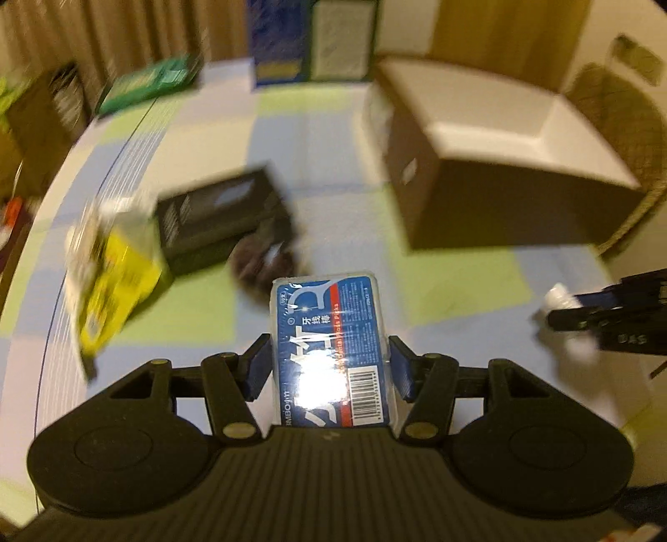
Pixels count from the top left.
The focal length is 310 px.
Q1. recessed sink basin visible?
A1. No

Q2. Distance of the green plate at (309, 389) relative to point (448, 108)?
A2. I can't spot any green plate.

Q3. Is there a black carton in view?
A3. Yes

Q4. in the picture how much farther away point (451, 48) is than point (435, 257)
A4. 11.2 inches

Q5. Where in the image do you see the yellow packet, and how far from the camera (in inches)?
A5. (113, 284), 9.2 inches

